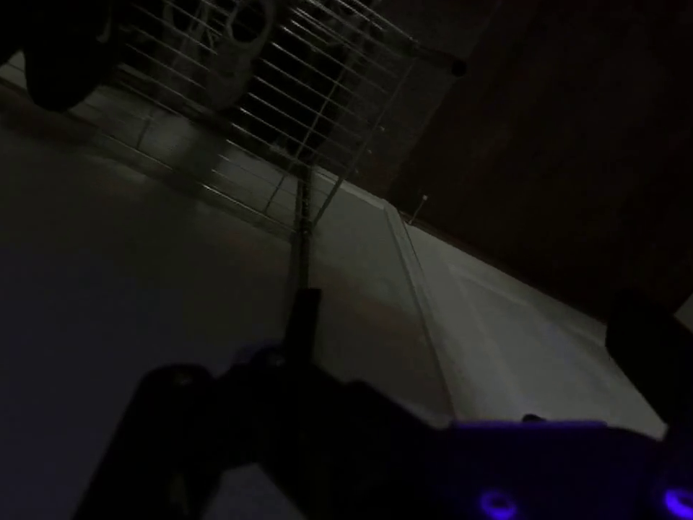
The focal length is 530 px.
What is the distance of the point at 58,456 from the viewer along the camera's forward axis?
442 millimetres

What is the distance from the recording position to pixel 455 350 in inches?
40.92

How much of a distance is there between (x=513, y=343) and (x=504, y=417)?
1.262 feet

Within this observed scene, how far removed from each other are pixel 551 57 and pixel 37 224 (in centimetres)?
144.2

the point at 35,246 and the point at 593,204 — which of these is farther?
the point at 593,204

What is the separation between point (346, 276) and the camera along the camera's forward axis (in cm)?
105.2

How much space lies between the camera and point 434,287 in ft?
4.287

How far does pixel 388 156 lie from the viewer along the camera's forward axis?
5.440 ft

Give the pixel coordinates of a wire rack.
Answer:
(330,94)

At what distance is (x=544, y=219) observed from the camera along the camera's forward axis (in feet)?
5.911

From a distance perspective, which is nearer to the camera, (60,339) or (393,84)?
(60,339)

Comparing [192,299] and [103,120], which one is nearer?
[192,299]

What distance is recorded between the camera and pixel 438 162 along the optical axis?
66.08 inches

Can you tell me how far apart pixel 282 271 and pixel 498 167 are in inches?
40.71

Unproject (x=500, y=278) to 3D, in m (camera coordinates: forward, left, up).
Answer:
(1.731, -0.511, -0.061)

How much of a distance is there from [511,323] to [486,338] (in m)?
0.225

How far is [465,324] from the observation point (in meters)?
1.194

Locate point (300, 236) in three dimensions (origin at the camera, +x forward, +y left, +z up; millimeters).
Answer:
(1071, 91, 47)
